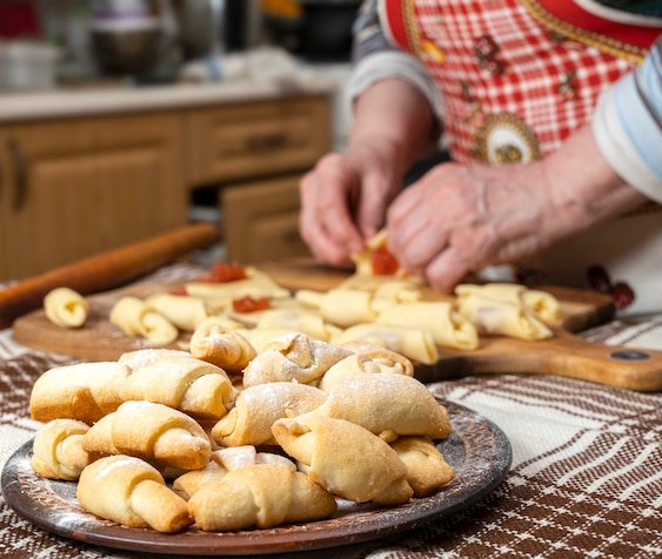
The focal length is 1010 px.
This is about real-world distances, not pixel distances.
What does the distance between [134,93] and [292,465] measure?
7.47 ft

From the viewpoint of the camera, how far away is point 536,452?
0.75 metres

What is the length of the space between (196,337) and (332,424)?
0.14 m

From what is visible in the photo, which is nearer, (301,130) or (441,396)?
(441,396)

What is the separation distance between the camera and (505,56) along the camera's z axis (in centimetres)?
122

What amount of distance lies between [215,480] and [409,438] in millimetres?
134

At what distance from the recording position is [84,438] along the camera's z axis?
0.61m

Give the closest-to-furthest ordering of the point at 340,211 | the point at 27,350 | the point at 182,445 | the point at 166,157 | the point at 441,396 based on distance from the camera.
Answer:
the point at 182,445, the point at 441,396, the point at 27,350, the point at 340,211, the point at 166,157

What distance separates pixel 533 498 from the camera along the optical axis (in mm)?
656

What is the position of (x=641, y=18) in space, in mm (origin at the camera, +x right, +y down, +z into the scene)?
(347, -293, 1126)

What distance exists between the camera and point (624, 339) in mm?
1107

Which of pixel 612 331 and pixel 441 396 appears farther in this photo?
pixel 612 331

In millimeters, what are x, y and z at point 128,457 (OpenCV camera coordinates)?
(-116, 102, 580)

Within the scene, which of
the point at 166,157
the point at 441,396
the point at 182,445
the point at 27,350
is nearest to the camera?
the point at 182,445

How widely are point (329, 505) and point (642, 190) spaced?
2.10 ft

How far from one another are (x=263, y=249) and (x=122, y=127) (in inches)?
25.0

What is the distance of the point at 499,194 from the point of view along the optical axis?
116 cm

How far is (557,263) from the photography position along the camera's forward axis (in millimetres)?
1368

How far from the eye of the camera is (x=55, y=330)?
111 centimetres

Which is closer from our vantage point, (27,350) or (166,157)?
(27,350)

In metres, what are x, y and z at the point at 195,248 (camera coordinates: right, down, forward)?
(-0.21, -0.05, 1.56)

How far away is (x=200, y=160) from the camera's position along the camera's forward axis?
9.67 ft

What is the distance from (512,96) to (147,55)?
2.08 metres
